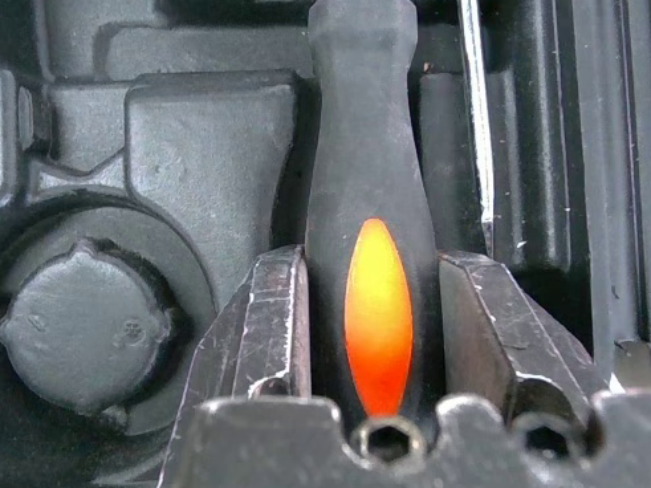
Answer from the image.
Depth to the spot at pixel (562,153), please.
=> The spot at pixel (562,153) lies at roughly 0.108 m from the camera.
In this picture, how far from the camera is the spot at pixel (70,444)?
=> Seen from the camera, the spot at pixel (70,444) lies at a depth of 0.103 m.
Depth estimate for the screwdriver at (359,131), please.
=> From the lens, the screwdriver at (359,131) is about 0.092 m away.
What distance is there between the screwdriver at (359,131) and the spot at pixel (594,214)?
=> The estimated distance from the spot at pixel (594,214) to the screwdriver at (359,131) is 0.051 m.
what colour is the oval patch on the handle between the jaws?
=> orange, fading to yellow
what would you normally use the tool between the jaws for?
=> probably turning screws
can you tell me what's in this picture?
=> a gripper's dark metal jaws are around a black tool handle with a glowing-looking orange patch, above a dark moulded plastic case with a thin metal shaft on the right.
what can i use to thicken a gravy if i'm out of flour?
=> cornstarch mixed with cold water
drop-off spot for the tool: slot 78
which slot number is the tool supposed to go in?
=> slot 78
